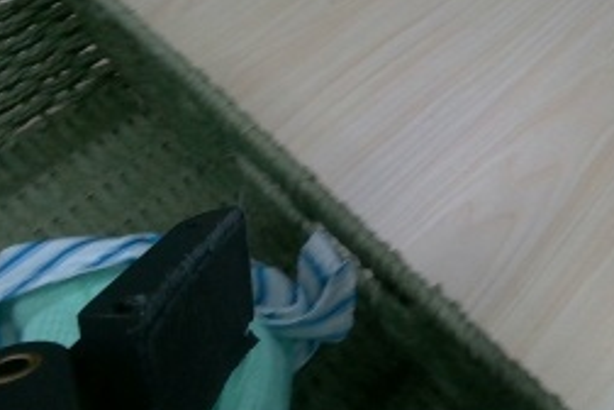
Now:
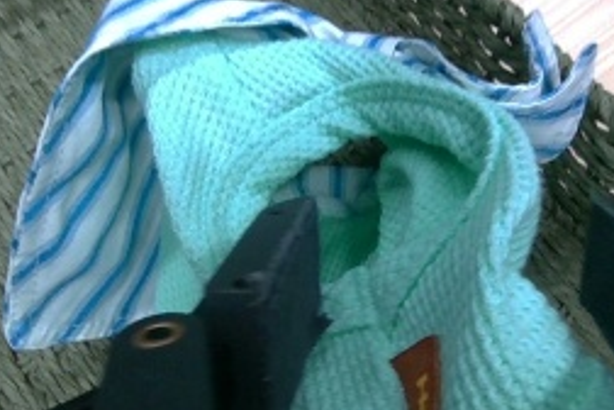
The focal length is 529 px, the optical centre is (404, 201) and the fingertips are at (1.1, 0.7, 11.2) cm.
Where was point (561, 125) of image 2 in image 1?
[335, 321]
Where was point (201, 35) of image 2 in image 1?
[64, 281]
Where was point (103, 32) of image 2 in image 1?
out of view
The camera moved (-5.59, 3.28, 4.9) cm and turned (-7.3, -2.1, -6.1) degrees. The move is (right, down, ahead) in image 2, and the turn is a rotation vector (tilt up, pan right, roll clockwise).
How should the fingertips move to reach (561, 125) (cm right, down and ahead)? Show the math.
Same point in image 1: (335, 321)
Lens distortion: small
Corrected for the turn = (335, 321) rotated by (7.3, 2.1, 6.1) degrees = (347, 245)
Parallax in x = 347 - 561 = -214 px
Pixels from centre = 347 - 404 = -57 px
Depth = (focal length * move right - pixels from centre * move ahead) / parallax = (529 * (-5.59) - (-57) * 4.9) / (-214) = (-2957.11 - (-279.3)) / (-214) = -2677.81 / (-214) = 12.5 cm
Right of the camera = (x - centre x) * depth / focal length = (561 - 404) * 12.5 / 529 = 3.7 cm
Down from the camera = (y - centre y) * depth / focal length = (125 - 201) * 12.5 / 529 = -1.8 cm
Offset = (right, down, depth) - fingertips = (3.7, -1.8, 12.5) - (1.1, 0.7, 11.2) = (2.6, -2.5, 1.3) cm
Between the fingers? no
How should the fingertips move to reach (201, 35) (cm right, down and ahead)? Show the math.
Same point in image 1: (64, 281)
Lens distortion: small
Corrected for the turn = (64, 281) rotated by (7.3, 2.1, 6.1) degrees = (90, 178)
Parallax in y = 178 - 35 = 143 px
Pixels from centre = 178 - 201 = -23 px
Depth = (focal length * move down - pixels from centre * move ahead) / parallax = (529 * 3.28 - (-23) * 4.9) / 143 = (1735.12 - (-112.7)) / 143 = 1847.82 / 143 = 12.9 cm
Right of the camera = (x - centre x) * depth / focal length = (201 - 404) * 12.9 / 529 = -5.0 cm
Down from the camera = (y - centre y) * depth / focal length = (35 - 201) * 12.9 / 529 = -4.0 cm
Offset = (right, down, depth) - fingertips = (-5.0, -4.0, 12.9) - (1.1, 0.7, 11.2) = (-6.1, -4.7, 1.7) cm
Between the fingers? no
